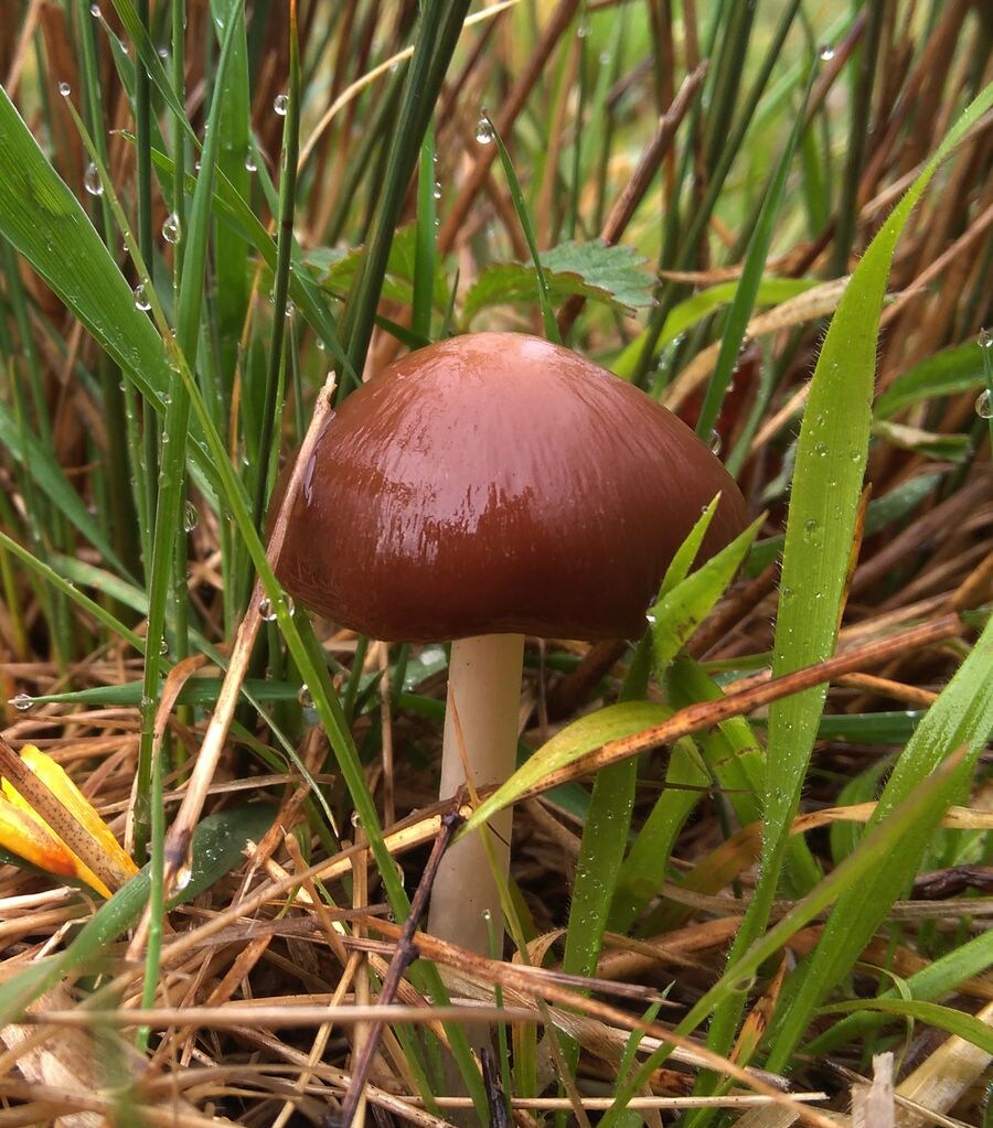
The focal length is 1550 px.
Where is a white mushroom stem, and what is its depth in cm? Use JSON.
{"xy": [489, 765], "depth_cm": 14.4}
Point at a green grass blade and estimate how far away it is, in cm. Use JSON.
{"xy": [750, 280], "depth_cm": 15.7}
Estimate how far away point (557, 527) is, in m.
0.120
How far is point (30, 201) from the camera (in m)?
0.122
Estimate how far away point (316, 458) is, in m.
0.131
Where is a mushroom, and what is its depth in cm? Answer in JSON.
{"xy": [494, 540], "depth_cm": 11.9}
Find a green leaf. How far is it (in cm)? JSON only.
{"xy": [569, 751], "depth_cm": 12.0}
